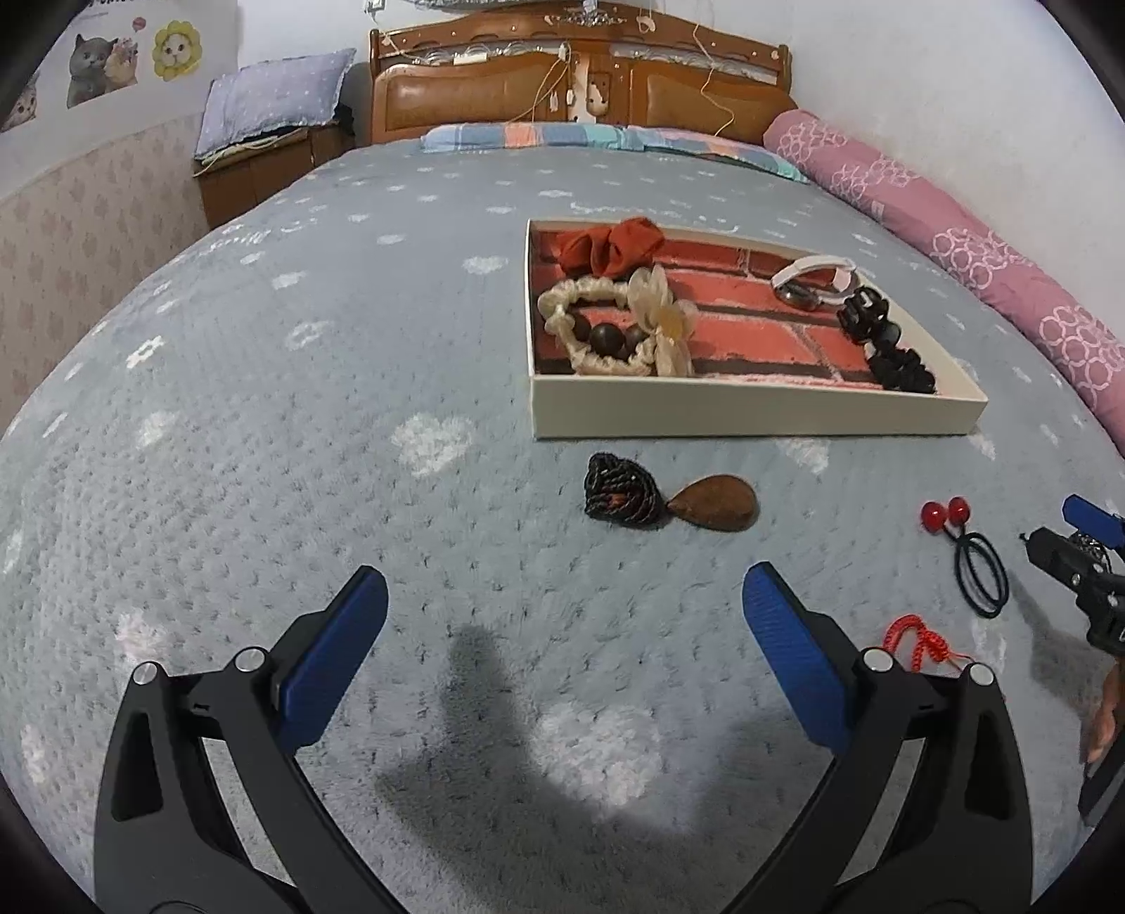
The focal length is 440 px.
Question: how far apart the dark pendant seen at column 623, row 493 and the brown pendant seen at column 716, row 503
No need to be exact.
Answer: 4 cm

Question: the dark pendant seen at column 623, row 493 broader than 5 cm
Answer: no

Question: If I'm looking through this camera, how far away is the brown pendant seen at column 716, row 503? No need to be exact.
Answer: 17 cm

